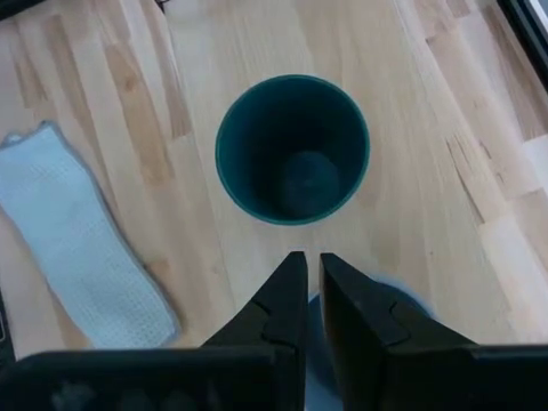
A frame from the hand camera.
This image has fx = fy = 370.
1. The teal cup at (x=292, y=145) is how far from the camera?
0.290 m
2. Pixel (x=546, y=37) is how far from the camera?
0.409 m
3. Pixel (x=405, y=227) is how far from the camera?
0.283 m
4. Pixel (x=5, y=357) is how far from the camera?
0.475 m
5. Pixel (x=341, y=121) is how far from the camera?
0.223 m
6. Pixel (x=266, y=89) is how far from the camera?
0.205 m
